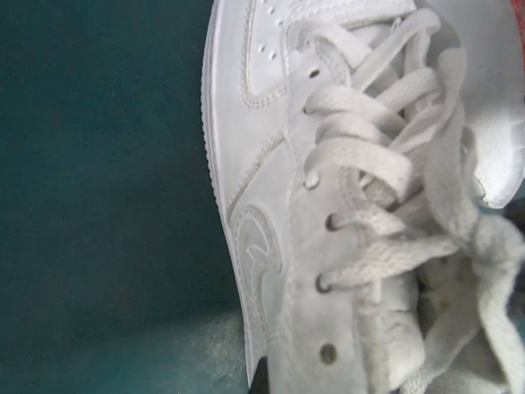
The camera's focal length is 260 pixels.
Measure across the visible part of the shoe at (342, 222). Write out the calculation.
Actual size ~ 8.7 cm
Edges: (228, 244), (471, 199)
Apparent size = sqrt((471 - 228)**2 + (244 - 199)**2) = 247 px
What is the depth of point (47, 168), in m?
0.128
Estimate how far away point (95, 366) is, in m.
0.139
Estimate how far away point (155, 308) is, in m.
0.144
